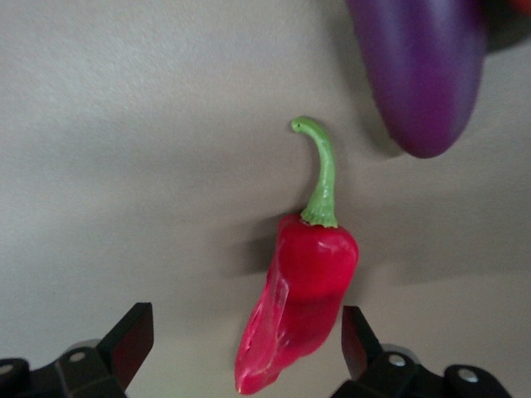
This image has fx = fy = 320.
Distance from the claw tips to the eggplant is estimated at 5.3 in.
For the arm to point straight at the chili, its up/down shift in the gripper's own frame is 0.7 in up.
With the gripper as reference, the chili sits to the right.
